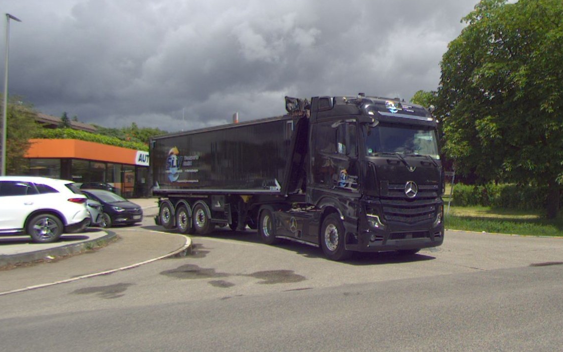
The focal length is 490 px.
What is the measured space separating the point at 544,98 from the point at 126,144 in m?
35.2

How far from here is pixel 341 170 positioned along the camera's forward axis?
10.9 metres

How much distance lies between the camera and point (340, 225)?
1096 cm

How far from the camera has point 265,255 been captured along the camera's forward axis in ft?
37.5

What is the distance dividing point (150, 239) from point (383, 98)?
7783mm

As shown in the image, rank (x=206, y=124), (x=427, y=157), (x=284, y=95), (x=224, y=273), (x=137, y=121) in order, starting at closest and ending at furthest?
(x=224, y=273) < (x=427, y=157) < (x=284, y=95) < (x=206, y=124) < (x=137, y=121)

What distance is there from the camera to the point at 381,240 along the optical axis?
10373mm

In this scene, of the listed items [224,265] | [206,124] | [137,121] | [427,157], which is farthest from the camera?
[137,121]

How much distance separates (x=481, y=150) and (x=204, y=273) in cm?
1419

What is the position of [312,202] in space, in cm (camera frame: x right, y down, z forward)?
(94, 77, 1456)

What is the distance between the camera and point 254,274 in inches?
354

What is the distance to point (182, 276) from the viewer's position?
9020 millimetres

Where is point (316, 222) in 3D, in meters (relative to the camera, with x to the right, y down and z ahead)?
(0.84, 1.07, 11.75)

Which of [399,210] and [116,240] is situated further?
[116,240]

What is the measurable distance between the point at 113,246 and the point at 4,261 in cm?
277

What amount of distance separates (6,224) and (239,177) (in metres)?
5.95

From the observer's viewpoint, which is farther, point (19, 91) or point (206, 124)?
point (19, 91)

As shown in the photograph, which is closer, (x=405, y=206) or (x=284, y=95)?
(x=405, y=206)

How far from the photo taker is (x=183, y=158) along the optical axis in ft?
59.5

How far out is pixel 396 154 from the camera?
34.7 ft

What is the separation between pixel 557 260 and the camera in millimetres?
10018

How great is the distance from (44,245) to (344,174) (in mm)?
6801

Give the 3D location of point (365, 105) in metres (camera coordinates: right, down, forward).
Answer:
(1.84, -1.48, 10.59)
